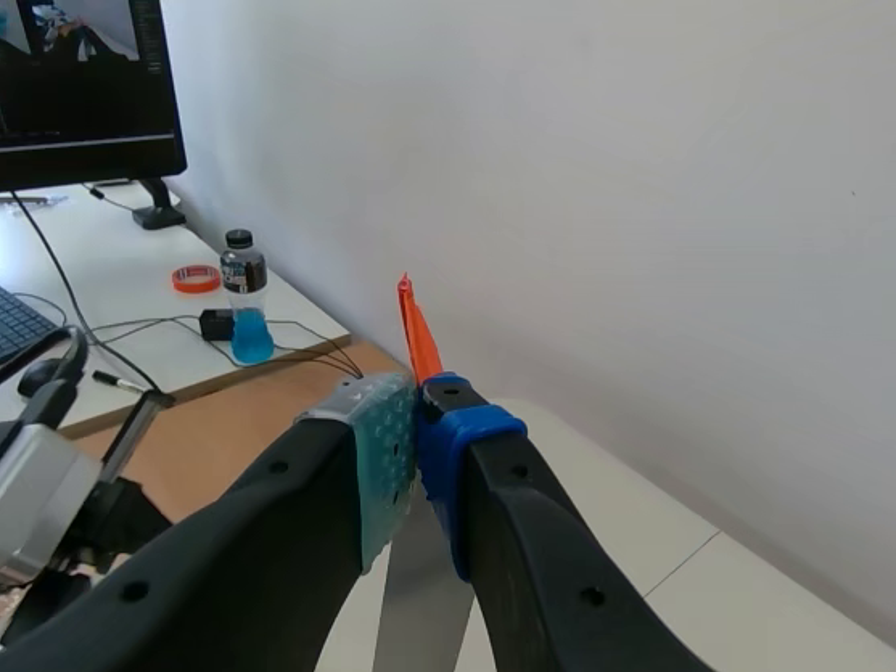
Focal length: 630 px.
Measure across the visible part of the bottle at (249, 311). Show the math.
True size ≈ 22.5 cm
Edges: (238, 231), (257, 361)
Apparent size = √((257 − 238)² + (361 − 231)²) = 131 px
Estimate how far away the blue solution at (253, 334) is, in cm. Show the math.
True size ≈ 9.3 cm
Edges: (253, 309), (253, 364)
Apparent size = 364 − 309 = 55 px
Distance = focal length × true size ÷ apparent size = 630 × 9.3 ÷ 55 = 106.5 cm
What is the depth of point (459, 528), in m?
0.107
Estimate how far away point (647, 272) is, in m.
0.703
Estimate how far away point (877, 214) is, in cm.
52.1
